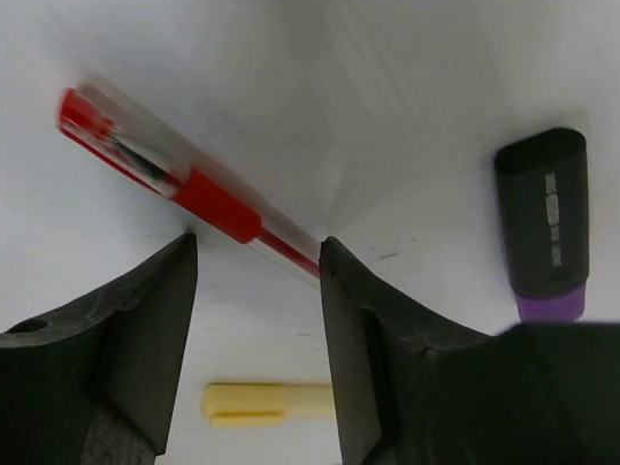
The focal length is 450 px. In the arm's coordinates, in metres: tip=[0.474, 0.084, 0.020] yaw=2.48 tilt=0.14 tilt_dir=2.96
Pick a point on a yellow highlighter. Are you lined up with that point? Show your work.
Yellow highlighter: at (232, 406)
Spot straight below the gripper: (256, 241)
Offset right in the picture ≈ -0.018 m
Offset up in the picture ≈ -0.132 m
Picture right, in the arm's axes = (cos(yaw), sin(yaw)) = (cos(2.48), sin(2.48)) = (-0.789, 0.614)
Picture up, in the arm's axes = (-sin(yaw), cos(yaw)) = (-0.614, -0.789)
Move = offset right × picture right + offset up × picture up = -0.018 × (-0.789, 0.614) + (-0.132) × (-0.614, -0.789) = (0.095, 0.093) m
Target = tip + move = (0.474, 0.084) + (0.095, 0.093) = (0.569, 0.177) m
Length of the move = √(0.095² + 0.093²) = 0.133 m
Lined up (within 0.02 m)? 0.133 ≥ 0.02, so no
